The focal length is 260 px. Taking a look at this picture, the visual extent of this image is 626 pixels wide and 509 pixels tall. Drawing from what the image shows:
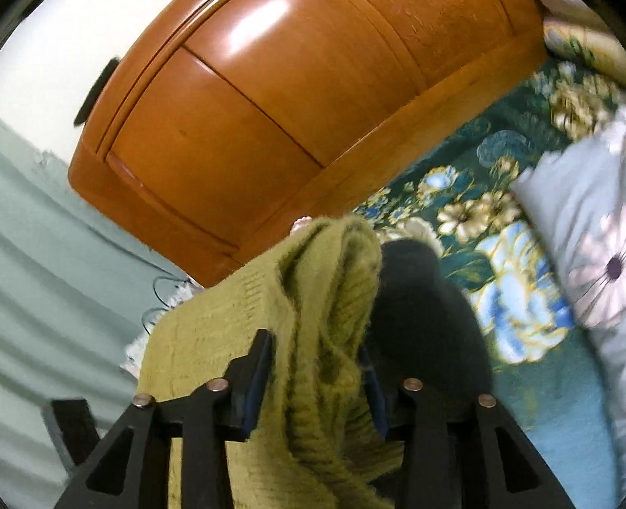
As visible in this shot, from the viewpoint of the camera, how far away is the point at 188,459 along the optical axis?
0.038 meters

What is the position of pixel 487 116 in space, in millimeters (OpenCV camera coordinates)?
(383, -312, 410)

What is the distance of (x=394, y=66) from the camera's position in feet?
1.217

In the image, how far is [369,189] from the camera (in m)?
0.535

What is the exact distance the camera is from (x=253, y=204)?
1.705 ft

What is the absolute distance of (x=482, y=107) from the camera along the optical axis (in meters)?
0.431

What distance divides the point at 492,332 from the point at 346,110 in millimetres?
434

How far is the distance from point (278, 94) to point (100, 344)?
3.550ft

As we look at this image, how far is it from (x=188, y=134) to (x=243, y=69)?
0.154 m

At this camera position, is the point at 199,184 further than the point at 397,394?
Yes

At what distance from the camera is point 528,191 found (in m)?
0.262

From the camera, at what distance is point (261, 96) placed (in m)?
0.383

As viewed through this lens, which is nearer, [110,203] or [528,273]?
[528,273]

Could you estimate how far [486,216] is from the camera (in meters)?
0.341

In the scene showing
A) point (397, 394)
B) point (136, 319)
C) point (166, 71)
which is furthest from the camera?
point (136, 319)

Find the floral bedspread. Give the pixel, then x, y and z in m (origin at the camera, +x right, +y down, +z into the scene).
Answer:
(501, 243), at (0.278, -0.021, 0.306)

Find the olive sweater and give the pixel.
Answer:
(322,318)

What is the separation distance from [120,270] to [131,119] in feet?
1.899

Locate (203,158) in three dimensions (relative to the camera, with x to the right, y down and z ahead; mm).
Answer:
(-206, -184, 433)
